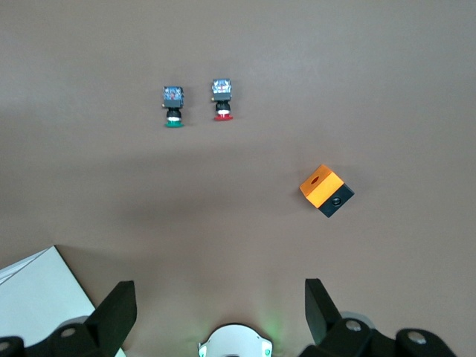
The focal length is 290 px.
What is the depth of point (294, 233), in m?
0.670
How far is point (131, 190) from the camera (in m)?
0.650
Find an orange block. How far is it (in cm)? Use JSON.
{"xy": [323, 184], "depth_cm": 55.9}
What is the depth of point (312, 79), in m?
0.579
